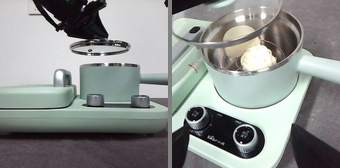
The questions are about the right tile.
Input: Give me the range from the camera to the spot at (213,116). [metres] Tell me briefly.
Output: Maybe 0.313 meters.
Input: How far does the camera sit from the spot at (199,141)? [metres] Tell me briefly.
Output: I'd say 0.289 meters.
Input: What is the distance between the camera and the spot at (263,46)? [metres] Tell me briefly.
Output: Roughly 0.313 meters.
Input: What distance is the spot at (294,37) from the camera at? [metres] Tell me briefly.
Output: 0.313 meters from the camera.
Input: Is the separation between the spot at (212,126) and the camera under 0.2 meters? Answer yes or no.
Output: no
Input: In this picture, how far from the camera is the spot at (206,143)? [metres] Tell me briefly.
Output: 0.287 meters or so.
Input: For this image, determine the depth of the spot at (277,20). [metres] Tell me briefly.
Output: Around 0.331 meters.
